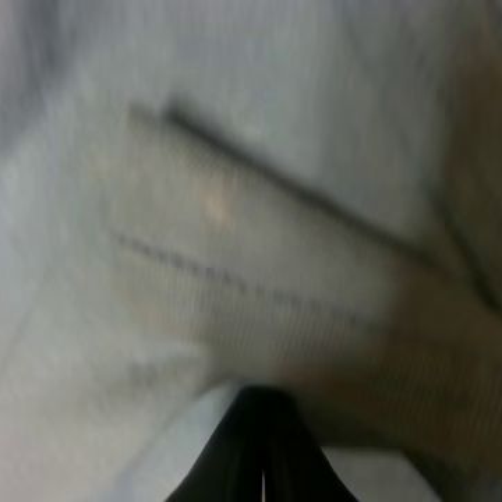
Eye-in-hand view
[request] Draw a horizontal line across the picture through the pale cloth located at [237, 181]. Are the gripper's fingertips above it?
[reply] No.
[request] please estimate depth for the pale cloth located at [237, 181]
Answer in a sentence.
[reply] The image puts the pale cloth located at [237, 181] at a depth of 82 millimeters.
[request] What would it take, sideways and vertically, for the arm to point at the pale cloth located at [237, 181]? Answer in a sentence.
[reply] To face the pale cloth located at [237, 181] head-on, the hand should translate 4 millimeters left and 48 millimeters up.
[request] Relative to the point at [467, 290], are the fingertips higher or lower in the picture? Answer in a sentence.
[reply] The fingertips are lower in the picture.
